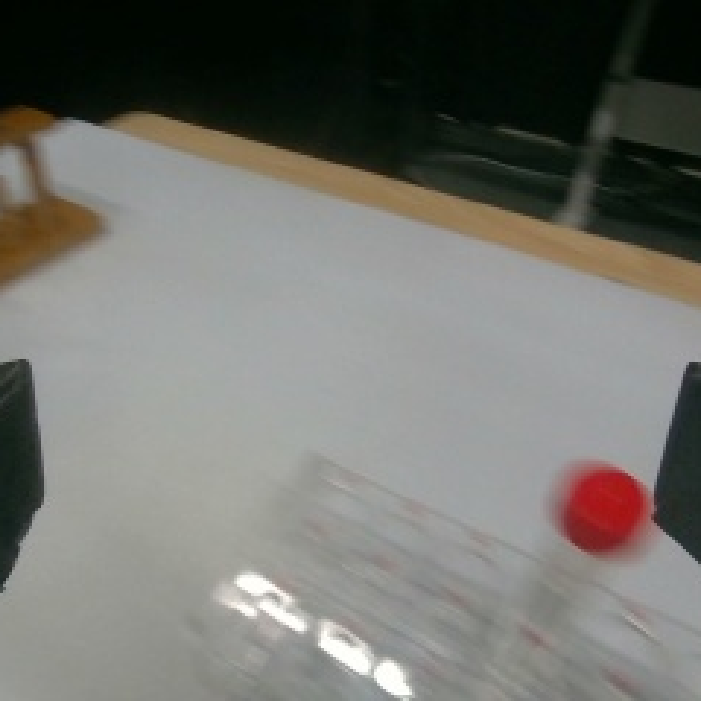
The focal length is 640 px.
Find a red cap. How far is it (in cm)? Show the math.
Location: (603, 518)
Edge pixels: (584, 546), (622, 471)
Size in the image = √((622 - 584)² + (546 - 471)²) = 84 px
Physical size ≈ 2.1 cm
Depth = focal length × physical size / size in the image = 640 × 2.1 / 84 = 16.0 cm
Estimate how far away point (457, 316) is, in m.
0.41
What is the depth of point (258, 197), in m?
0.54
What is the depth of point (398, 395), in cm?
36.0
